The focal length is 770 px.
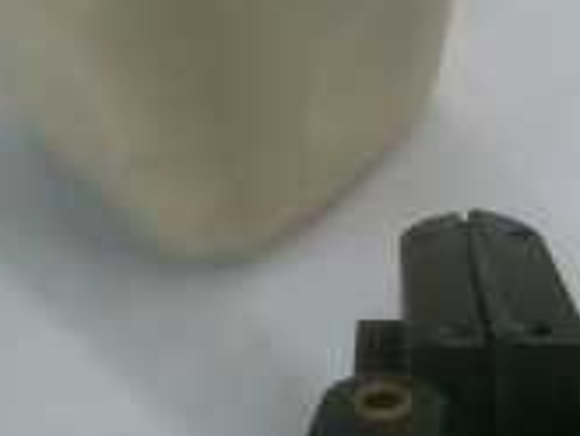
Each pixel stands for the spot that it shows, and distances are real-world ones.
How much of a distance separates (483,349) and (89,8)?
6.9 cm

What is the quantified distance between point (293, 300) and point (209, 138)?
0.05 meters

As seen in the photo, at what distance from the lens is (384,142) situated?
0.555 ft

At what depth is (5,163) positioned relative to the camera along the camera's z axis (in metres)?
0.19

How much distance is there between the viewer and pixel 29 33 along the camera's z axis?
0.13 metres

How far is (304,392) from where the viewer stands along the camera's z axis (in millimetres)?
151

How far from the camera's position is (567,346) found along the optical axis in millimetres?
75

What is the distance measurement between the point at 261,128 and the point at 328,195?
0.04 meters

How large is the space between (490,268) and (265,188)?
61 millimetres

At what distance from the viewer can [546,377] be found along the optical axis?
75 mm

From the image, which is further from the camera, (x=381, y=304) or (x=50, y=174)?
(x=50, y=174)

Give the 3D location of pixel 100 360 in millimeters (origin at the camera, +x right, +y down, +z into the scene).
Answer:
(-37, 28, 157)

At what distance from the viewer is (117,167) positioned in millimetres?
149

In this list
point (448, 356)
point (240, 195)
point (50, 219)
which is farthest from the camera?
point (50, 219)

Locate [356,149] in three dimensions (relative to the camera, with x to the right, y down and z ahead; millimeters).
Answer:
(14, -14, 160)

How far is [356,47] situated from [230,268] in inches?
2.28

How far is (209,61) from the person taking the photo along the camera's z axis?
11.3cm

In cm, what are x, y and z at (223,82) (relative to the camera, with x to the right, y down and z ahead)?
(-1.0, -2.0, 11.8)

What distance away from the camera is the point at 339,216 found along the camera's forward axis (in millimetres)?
173

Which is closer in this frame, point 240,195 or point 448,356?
point 448,356

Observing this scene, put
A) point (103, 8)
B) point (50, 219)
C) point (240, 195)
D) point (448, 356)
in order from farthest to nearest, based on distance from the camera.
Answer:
1. point (50, 219)
2. point (240, 195)
3. point (103, 8)
4. point (448, 356)

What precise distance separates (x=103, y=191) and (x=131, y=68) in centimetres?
7.2

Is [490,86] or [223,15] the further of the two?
[490,86]
